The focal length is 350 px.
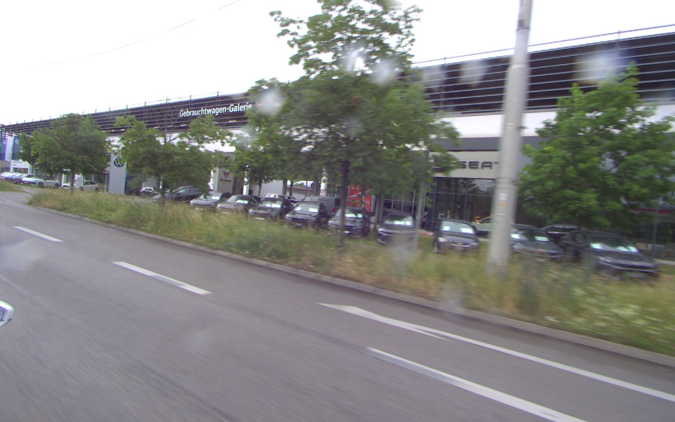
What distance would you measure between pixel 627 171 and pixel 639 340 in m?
10.9

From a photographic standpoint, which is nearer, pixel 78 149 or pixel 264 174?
pixel 78 149

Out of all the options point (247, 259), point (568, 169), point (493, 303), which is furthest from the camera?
point (568, 169)

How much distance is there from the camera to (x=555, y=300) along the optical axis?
680 centimetres

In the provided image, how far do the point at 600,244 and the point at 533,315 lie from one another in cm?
847

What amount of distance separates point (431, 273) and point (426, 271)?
24 centimetres

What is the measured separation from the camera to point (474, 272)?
758cm

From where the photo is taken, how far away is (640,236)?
91.2 ft

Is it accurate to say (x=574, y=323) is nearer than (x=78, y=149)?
Yes

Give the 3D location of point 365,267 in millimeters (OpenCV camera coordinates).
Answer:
(687, 1197, 9194)

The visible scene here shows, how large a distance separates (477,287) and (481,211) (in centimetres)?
3585

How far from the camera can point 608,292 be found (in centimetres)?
696

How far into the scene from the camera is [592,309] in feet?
20.2

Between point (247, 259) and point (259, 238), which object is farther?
point (259, 238)

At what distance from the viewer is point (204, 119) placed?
1476 centimetres

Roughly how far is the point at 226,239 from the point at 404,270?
6.03 metres

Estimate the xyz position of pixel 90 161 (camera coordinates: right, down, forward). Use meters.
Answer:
(-14.21, -3.26, 19.80)

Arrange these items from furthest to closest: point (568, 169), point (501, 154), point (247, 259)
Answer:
point (568, 169) > point (247, 259) > point (501, 154)

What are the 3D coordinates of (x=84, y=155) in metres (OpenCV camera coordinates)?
(-14.68, -3.57, 19.97)

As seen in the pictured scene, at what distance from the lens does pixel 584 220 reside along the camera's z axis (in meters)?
14.4

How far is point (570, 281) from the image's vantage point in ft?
22.8

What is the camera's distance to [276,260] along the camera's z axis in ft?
31.9

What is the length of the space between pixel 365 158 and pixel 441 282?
3.51 metres
